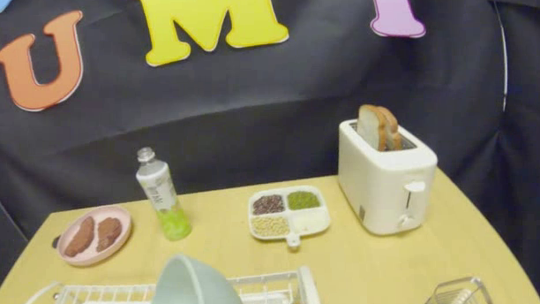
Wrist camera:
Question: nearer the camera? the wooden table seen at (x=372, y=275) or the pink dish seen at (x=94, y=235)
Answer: the wooden table

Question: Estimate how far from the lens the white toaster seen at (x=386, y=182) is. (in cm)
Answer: 43.6 cm

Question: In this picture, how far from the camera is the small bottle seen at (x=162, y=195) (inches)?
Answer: 19.4 in

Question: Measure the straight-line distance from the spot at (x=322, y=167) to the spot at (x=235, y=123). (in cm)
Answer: 27.0 cm

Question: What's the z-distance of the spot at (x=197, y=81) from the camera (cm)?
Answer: 64.1 cm

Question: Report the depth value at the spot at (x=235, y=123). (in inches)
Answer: 27.3 in

